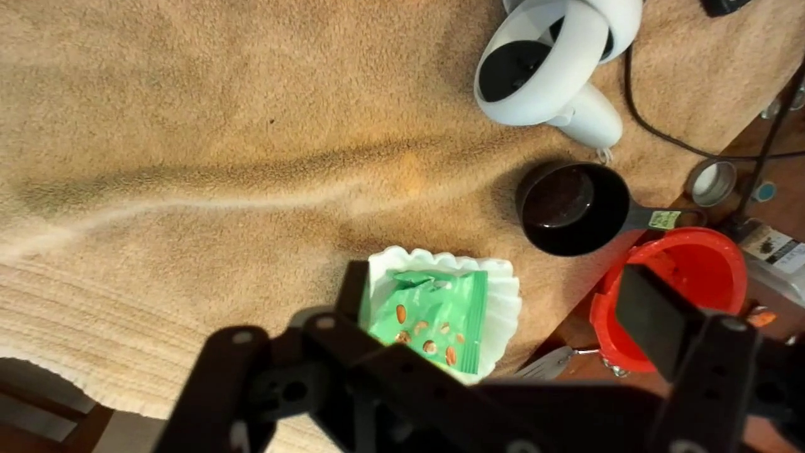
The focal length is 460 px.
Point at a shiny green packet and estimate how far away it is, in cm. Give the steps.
Position in the image: (431, 312)
Opposite edges: (374, 309), (483, 323)
Size in pixels = √((483 − 374)² + (323 − 309)²) = 110 px
Physical size ≈ 9.2 cm
Depth = focal length × physical size ÷ size in pixels = 460 × 9.2 ÷ 110 = 38.5 cm
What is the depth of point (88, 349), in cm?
39.7
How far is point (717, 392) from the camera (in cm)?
8.5
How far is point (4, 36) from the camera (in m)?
0.30
